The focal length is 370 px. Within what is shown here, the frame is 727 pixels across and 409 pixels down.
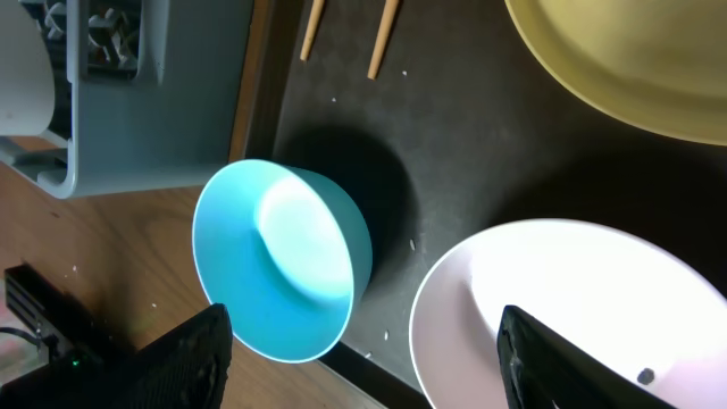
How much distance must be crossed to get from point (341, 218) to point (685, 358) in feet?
0.526

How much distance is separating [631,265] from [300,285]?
0.192 m

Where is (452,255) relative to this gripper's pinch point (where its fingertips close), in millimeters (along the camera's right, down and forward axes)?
(39, -13, 62)

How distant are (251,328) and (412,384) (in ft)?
0.355

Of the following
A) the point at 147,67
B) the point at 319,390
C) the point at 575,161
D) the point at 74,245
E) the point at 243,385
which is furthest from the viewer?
the point at 74,245

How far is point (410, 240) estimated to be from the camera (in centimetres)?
21.4

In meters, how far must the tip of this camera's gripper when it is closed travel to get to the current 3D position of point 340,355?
0.171

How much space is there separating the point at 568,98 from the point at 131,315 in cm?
43.4

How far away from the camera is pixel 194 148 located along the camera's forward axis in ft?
0.814

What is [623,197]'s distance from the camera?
6.38 inches

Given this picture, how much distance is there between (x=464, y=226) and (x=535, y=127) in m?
0.061

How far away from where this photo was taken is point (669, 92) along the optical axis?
0.475ft

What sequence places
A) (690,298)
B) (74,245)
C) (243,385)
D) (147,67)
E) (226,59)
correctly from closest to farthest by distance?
(690,298)
(147,67)
(226,59)
(243,385)
(74,245)

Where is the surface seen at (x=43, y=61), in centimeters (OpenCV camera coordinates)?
(-15.9, -7.1, 18.3)

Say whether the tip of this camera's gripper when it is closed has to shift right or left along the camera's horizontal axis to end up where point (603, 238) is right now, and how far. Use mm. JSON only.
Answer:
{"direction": "right", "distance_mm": 95}

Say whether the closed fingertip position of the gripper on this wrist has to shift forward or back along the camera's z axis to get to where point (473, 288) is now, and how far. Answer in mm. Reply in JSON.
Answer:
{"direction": "forward", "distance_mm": 100}

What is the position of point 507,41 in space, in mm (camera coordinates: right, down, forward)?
(69, -76, 172)

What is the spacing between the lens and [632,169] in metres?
0.159

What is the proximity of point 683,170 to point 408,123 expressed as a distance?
123mm

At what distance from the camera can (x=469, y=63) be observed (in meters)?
0.181

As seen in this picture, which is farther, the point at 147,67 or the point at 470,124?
the point at 147,67

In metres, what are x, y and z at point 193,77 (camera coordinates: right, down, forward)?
(-0.103, -0.077, 0.226)

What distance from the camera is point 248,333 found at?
23.2 cm

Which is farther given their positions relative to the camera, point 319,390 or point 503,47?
point 319,390

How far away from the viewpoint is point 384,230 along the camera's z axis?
221mm

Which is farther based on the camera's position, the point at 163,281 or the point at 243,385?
the point at 163,281

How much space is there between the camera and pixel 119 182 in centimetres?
21.7
